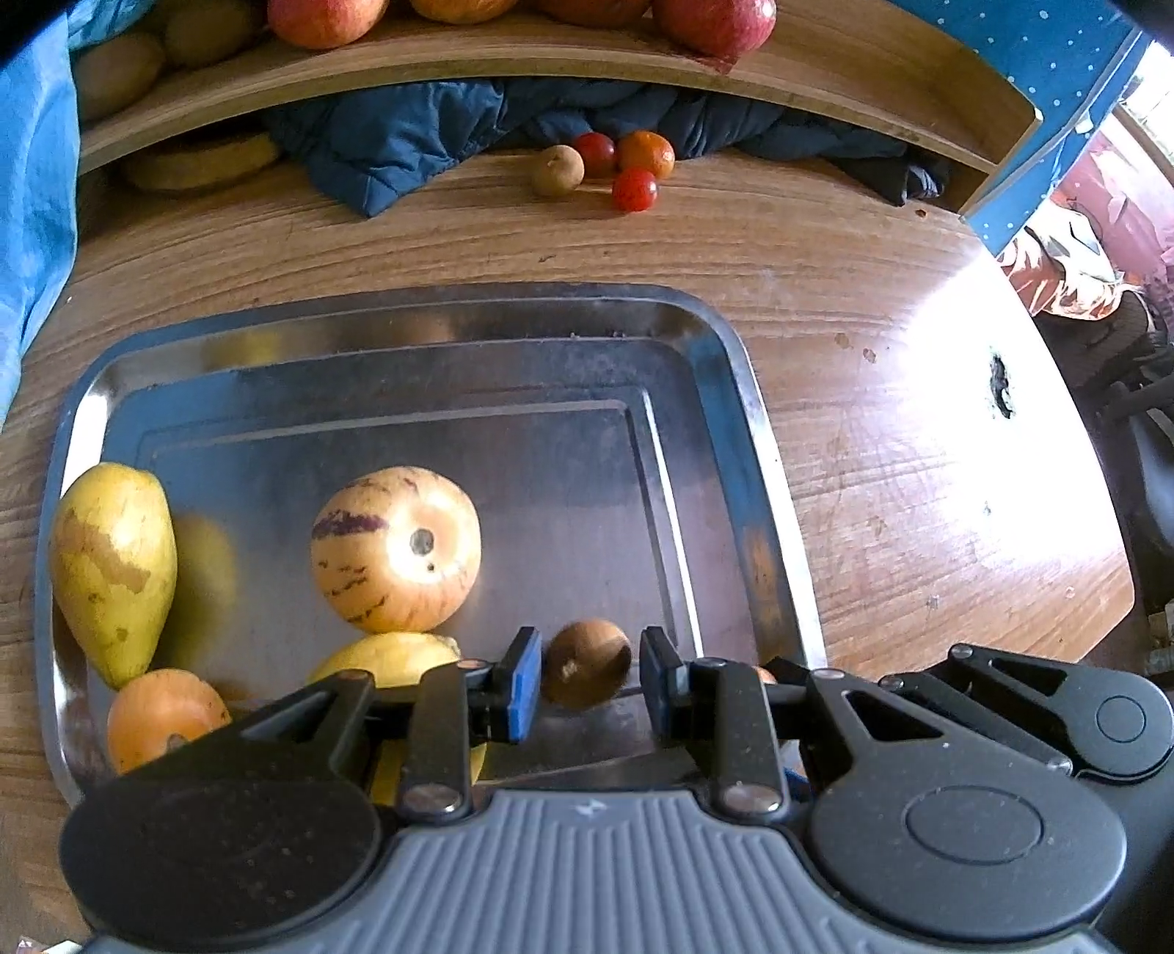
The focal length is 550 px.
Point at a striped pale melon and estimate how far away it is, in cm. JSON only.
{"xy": [397, 547], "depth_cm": 13.9}
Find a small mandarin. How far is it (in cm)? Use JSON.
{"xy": [644, 153], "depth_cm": 24.6}
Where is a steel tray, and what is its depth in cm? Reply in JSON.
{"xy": [441, 312], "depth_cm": 19.9}
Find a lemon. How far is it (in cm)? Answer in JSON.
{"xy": [389, 657], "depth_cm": 12.7}
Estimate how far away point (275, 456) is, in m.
0.179
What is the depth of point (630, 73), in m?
0.217
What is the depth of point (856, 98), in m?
0.253
